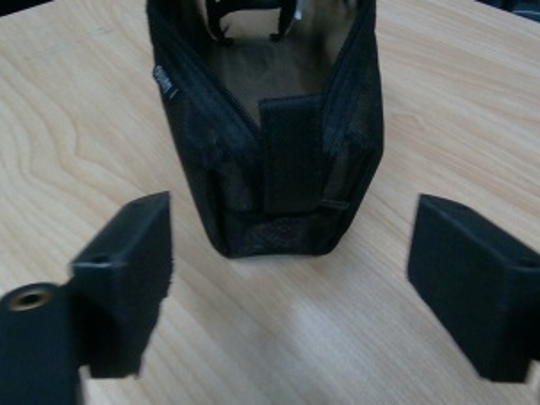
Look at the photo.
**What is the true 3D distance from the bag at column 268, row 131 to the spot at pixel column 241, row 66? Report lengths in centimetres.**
16.8 cm

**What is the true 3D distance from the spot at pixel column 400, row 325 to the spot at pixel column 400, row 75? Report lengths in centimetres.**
18.5 cm

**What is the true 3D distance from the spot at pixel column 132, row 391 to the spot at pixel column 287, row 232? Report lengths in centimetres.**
8.3 cm

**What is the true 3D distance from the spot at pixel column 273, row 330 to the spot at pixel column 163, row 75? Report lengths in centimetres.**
10.5 cm

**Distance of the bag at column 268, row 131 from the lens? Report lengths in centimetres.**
11.1 cm

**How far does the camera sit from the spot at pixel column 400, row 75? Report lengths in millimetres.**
275 mm

